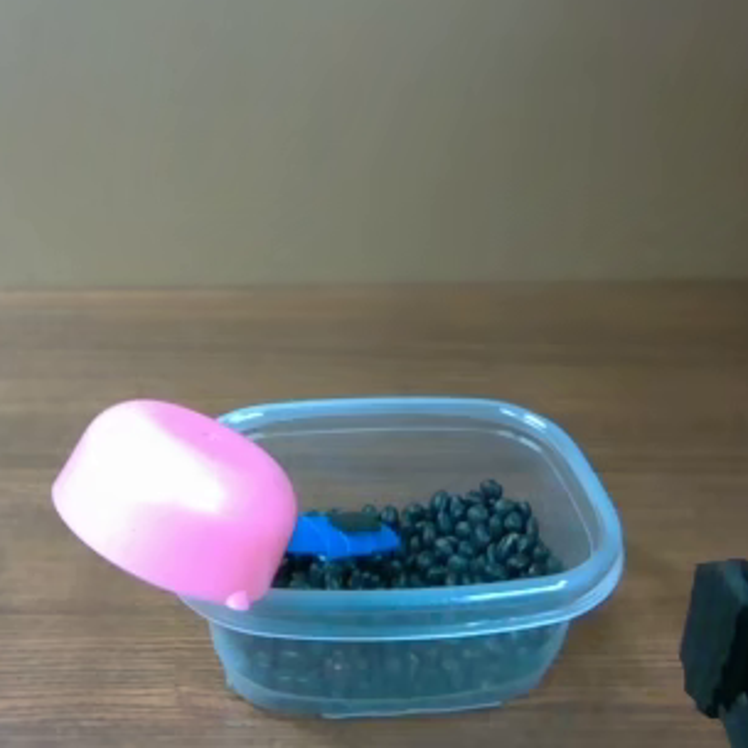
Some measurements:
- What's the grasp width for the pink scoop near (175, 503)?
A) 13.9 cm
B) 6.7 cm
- B)
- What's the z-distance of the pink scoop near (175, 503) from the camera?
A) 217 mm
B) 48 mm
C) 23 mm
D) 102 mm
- A)
